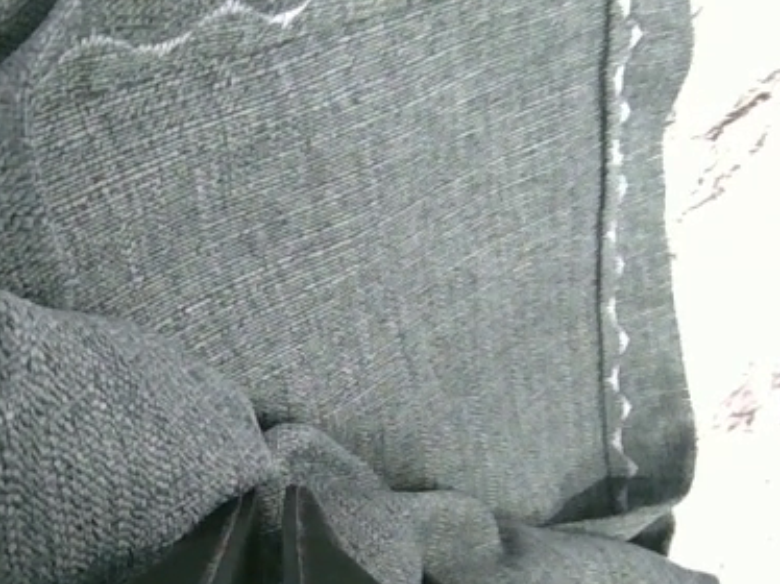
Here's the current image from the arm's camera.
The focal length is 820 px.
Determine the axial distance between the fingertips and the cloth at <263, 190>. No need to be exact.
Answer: In the pointing direction, the distance still to close between the jaws and the cloth at <263, 190> is 4 cm.
